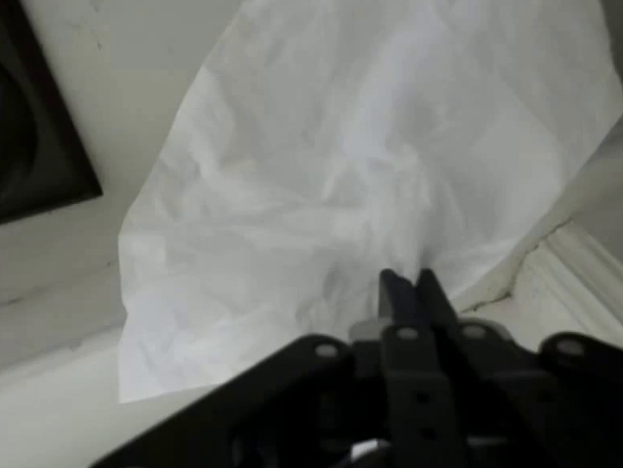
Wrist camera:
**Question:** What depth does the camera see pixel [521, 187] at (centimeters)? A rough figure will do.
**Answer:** 16 centimeters

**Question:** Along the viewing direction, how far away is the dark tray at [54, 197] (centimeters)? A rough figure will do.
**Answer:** 28 centimeters

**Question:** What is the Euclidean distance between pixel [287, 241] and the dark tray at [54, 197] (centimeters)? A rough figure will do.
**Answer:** 16 centimeters

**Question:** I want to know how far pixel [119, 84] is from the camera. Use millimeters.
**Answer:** 255 millimeters

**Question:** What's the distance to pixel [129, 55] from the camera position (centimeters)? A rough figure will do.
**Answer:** 25 centimeters

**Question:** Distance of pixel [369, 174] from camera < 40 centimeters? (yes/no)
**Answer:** Yes

